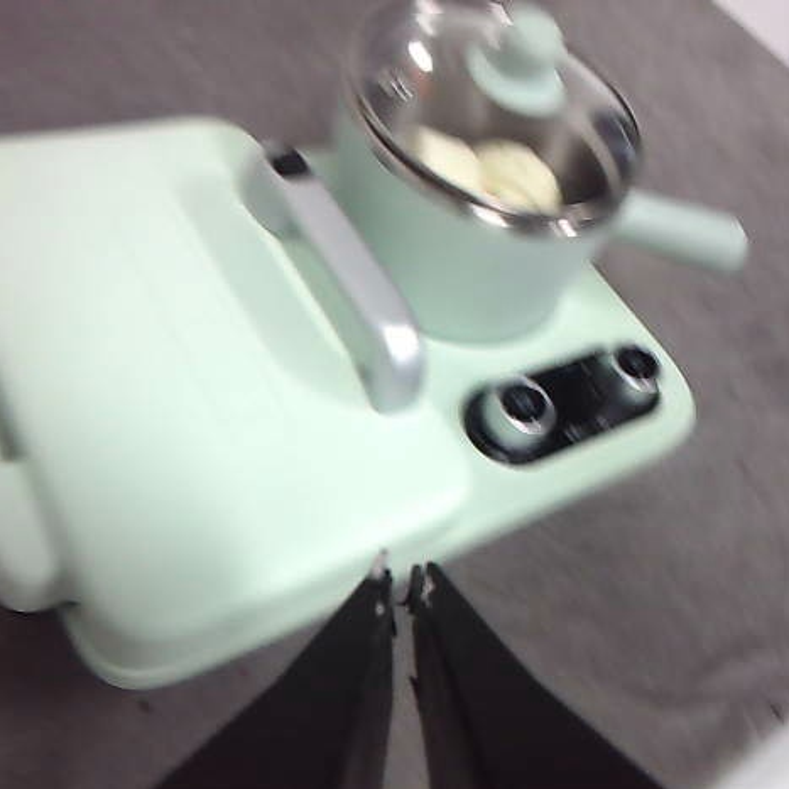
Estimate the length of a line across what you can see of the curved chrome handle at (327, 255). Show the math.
Physical size ≈ 13.4 cm
Edge pixels: (262, 153), (416, 396)
Size in the image = sqrt((416 - 262)^2 + (396 - 153)^2) = 288 px
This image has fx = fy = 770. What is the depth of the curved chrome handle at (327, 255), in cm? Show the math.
Depth = focal length * physical size / size in the image = 770 * 13.4 / 288 = 35.8 cm
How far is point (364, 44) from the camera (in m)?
0.385
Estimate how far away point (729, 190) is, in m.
0.682
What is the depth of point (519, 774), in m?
0.070
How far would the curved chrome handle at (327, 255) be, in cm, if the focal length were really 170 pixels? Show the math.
Depth = focal length * physical size / size in the image = 170 * 13.4 / 288 = 7.9 cm
